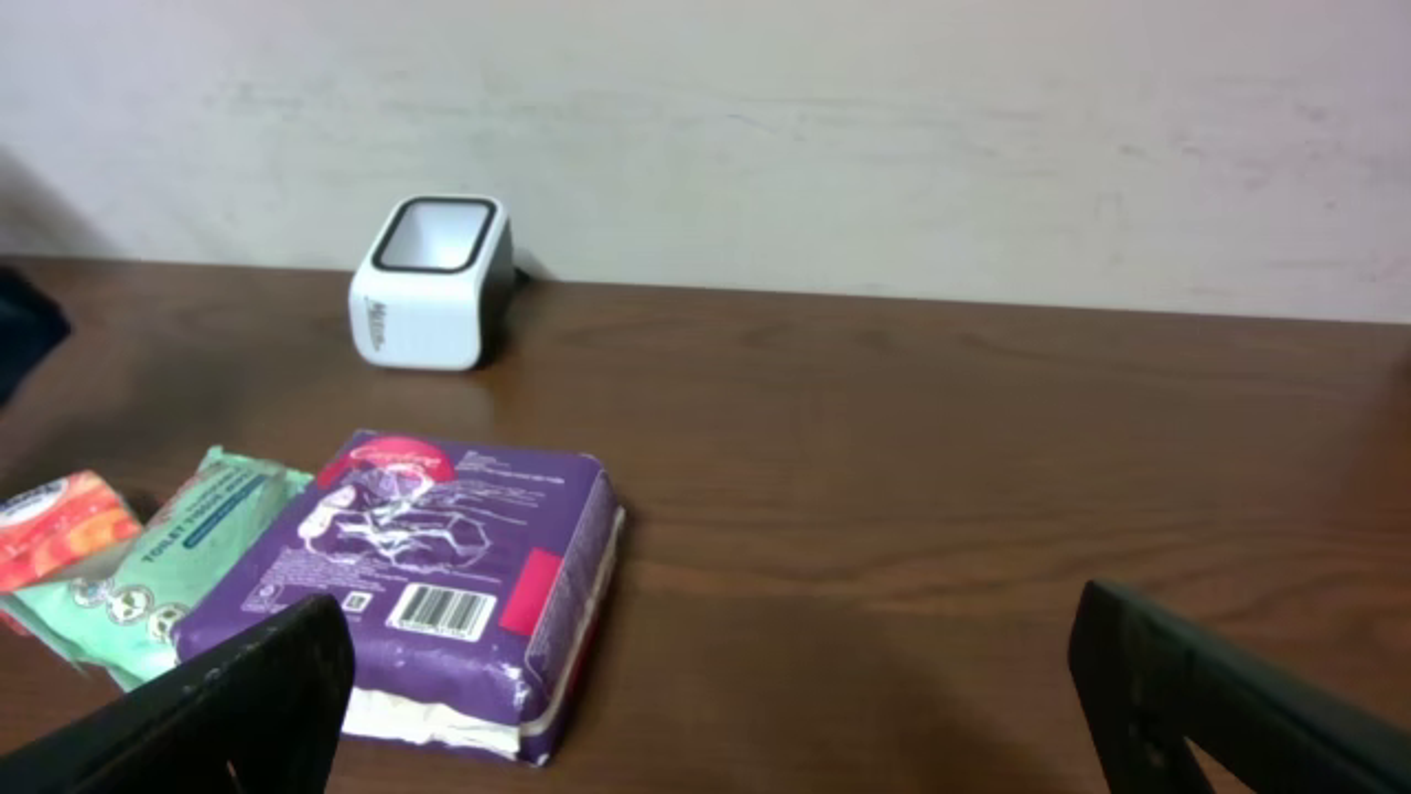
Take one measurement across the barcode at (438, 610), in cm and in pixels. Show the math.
Real span ≈ 3.0 cm
Opposite edges: (397, 603), (486, 619)
Span in the image = √((486 - 397)² + (619 - 603)²) = 90 px
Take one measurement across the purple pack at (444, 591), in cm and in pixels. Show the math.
Real span ≈ 12.7 cm
Opposite edges: (241, 561), (596, 614)
Span in the image = √((596 - 241)² + (614 - 561)²) = 359 px
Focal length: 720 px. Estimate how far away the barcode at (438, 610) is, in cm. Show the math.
Distance from the camera = focal length · real span / span in the image = 720 · 3.0 / 90 = 24.0 cm
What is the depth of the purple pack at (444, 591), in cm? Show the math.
Distance from the camera = focal length · real span / span in the image = 720 · 12.7 / 359 = 25.5 cm
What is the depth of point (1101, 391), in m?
0.462
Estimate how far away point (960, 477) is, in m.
0.387
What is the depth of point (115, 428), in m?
0.423
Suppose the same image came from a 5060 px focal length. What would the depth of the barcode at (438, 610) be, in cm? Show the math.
Distance from the camera = focal length · real span / span in the image = 5060 · 3.0 / 90 = 168.7 cm
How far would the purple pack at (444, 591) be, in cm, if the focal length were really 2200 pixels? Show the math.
Distance from the camera = focal length · real span / span in the image = 2200 · 12.7 / 359 = 77.8 cm
